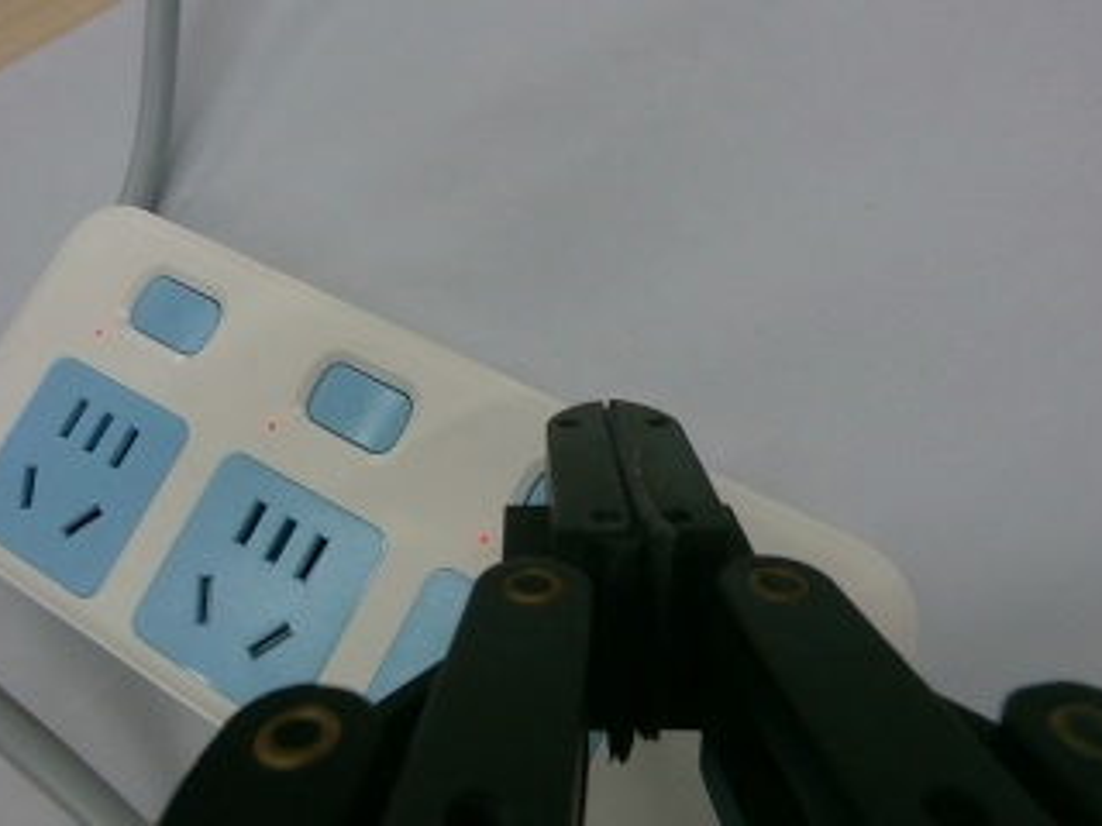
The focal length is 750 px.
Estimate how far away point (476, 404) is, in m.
0.12
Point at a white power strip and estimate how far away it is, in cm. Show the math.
Pixel: (225, 462)
Edges: (133, 665), (318, 295)
Size in pixels = √((318 - 133)² + (665 - 295)²) = 414 px
Physical size ≈ 6.8 cm
Depth = focal length × physical size / size in pixels = 750 × 6.8 / 414 = 12.3 cm
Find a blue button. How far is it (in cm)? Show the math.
Pixel: (173, 314)
Edges: (162, 343), (188, 291)
Size in pixels = √((188 - 162)² + (343 - 291)²) = 58 px
Physical size ≈ 1.1 cm
Depth = focal length × physical size / size in pixels = 750 × 1.1 / 58 = 14.2 cm
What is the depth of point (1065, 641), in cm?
12.7
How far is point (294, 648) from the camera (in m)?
0.12
